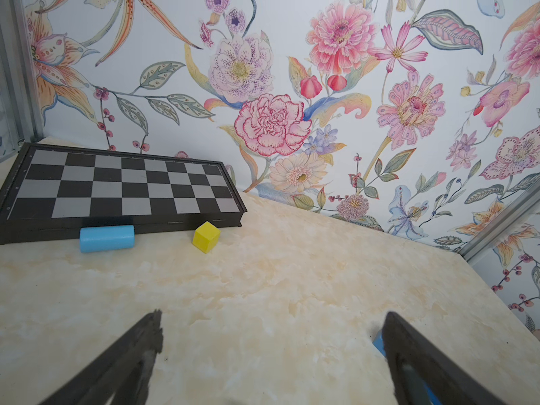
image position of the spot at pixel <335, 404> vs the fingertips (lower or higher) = lower
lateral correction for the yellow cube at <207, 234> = left
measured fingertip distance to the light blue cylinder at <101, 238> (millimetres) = 287
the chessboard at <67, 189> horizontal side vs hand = left
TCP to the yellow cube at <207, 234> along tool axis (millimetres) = 226
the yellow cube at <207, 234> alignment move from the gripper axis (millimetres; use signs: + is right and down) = [-101, 116]
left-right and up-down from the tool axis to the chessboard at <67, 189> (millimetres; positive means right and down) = [-277, 41]
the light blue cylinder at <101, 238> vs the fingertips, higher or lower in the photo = higher
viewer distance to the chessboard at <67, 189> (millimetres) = 306
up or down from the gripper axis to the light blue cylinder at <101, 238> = down
